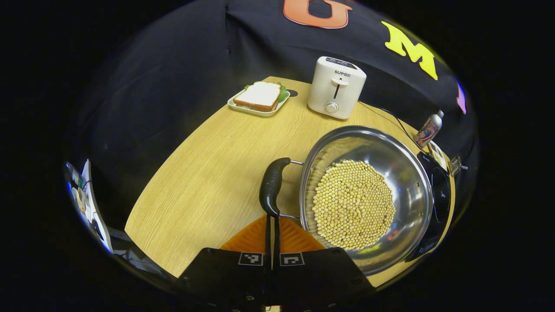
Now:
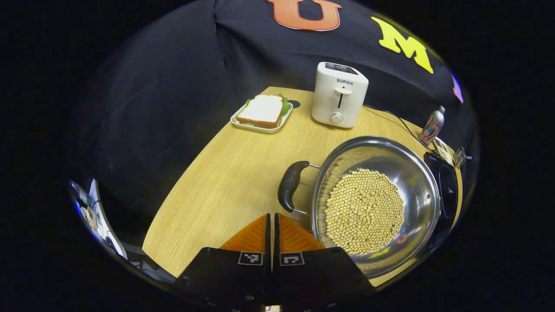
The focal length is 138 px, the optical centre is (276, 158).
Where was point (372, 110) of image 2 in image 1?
[368, 107]
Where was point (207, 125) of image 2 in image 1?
[205, 109]
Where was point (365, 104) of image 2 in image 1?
[361, 99]
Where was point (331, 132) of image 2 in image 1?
[325, 121]
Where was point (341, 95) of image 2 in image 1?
[338, 86]
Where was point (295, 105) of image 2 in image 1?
[292, 94]
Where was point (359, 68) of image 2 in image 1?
[360, 65]
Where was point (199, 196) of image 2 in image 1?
[188, 172]
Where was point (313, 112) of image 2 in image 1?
[309, 101]
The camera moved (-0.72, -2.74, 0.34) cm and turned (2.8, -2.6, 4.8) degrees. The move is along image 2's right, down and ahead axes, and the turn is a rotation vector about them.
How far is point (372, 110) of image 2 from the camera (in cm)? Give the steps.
In image 1: (368, 107)
Lens distortion: too large to triangulate
Depth ≈ 40.1 cm
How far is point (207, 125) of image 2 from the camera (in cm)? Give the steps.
In image 1: (205, 109)
Lens distortion: too large to triangulate
Depth ≈ 59.1 cm
